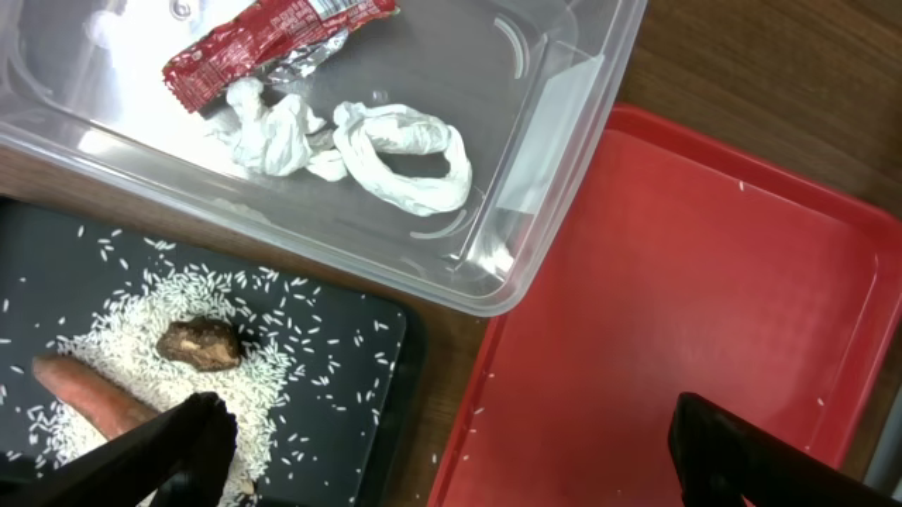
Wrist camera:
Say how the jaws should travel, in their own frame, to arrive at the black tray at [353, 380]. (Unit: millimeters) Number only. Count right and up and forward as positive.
(-67, -131, 159)
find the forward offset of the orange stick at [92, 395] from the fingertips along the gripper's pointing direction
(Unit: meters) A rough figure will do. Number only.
0.12
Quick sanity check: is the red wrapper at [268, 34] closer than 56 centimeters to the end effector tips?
yep
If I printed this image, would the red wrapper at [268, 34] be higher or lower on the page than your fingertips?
higher
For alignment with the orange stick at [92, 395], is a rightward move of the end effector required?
nope
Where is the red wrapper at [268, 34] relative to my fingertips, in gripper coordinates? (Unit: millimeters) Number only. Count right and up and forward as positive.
(-104, 71, 209)
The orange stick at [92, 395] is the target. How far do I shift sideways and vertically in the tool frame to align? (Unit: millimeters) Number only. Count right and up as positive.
(-206, -112)
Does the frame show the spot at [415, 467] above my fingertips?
nope
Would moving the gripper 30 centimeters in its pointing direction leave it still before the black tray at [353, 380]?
nope
